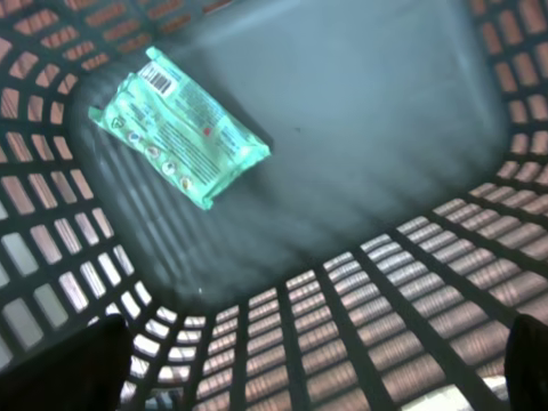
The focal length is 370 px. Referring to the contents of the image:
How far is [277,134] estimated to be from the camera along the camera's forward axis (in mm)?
332

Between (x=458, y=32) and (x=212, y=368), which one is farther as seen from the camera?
(x=458, y=32)

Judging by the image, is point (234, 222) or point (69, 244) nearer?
point (69, 244)

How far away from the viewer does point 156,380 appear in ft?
0.833

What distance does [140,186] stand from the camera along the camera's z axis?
0.338m

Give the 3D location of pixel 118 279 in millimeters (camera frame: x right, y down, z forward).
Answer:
(-122, 58, 302)

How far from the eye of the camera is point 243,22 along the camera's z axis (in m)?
0.319

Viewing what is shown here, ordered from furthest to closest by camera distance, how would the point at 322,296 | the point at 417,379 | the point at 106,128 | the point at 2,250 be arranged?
the point at 106,128 > the point at 322,296 > the point at 2,250 > the point at 417,379

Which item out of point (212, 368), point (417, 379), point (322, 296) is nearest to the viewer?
point (417, 379)

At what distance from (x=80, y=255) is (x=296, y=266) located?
174mm

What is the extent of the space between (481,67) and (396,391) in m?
0.287

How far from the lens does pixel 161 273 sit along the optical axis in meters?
0.345

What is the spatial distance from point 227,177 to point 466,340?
0.683 feet

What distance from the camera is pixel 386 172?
0.334m

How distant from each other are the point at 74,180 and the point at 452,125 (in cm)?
32.5

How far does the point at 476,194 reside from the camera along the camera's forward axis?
12.10 inches

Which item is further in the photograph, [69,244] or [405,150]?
[405,150]

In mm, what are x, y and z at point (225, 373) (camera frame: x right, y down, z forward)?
(-31, 110, 245)

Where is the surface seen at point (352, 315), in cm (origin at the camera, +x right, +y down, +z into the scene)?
(5.1, 7.2, 23.8)

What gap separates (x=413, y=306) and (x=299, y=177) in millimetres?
159

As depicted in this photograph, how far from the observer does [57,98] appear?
30.3cm

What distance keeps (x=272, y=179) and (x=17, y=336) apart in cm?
21.0

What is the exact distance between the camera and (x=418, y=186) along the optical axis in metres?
0.333
